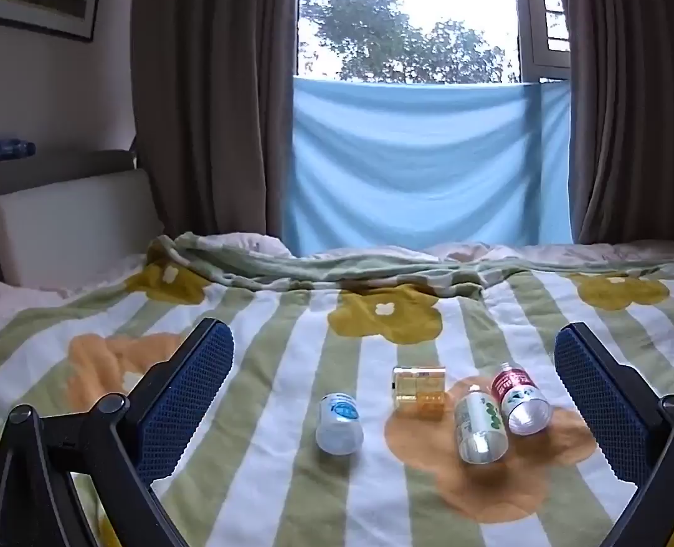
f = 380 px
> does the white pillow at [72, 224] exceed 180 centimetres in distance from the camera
No
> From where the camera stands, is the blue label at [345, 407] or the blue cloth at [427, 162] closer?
The blue label
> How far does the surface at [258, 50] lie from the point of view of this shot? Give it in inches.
42.1 inches
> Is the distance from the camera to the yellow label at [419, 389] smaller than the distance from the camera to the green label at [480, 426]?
No
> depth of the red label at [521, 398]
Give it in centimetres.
46.4 centimetres
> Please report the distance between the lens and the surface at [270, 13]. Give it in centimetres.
106.4 centimetres
